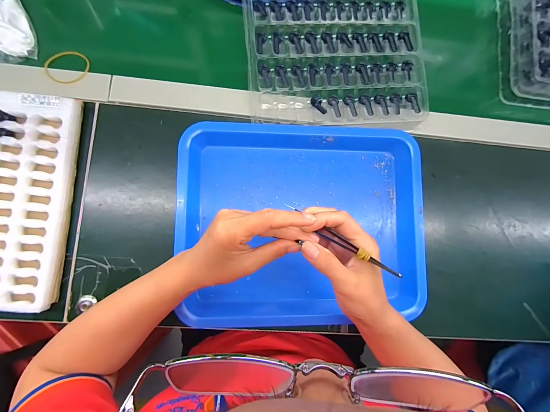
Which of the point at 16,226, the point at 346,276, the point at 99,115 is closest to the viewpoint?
the point at 346,276

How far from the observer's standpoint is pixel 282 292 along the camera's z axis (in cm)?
36.6

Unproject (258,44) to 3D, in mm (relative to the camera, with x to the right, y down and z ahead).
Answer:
(-23, -229, 360)

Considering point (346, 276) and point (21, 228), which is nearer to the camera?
point (346, 276)

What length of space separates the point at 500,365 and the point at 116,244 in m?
0.829

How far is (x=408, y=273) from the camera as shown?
350 mm

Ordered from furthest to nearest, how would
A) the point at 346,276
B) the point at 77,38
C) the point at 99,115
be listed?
the point at 77,38 > the point at 99,115 > the point at 346,276

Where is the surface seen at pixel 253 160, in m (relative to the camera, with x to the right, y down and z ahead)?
(-0.031, -0.065, 0.363)

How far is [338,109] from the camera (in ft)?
1.198

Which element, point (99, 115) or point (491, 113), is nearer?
point (99, 115)

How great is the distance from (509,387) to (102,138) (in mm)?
926

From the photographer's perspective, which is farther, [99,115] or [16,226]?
[99,115]

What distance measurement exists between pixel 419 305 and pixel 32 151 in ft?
1.798

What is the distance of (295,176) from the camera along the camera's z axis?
14.50 inches

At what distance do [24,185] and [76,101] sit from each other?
0.414 feet

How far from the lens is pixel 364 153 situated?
38.1 centimetres

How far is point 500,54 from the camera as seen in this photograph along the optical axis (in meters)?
0.421

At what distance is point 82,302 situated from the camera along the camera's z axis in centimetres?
32.9

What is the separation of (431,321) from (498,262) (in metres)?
0.141

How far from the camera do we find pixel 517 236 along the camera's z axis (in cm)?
38.9

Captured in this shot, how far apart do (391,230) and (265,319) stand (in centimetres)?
22.2

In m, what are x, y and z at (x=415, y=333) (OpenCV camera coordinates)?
(0.158, 0.145, 0.287)

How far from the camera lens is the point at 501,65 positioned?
421 millimetres
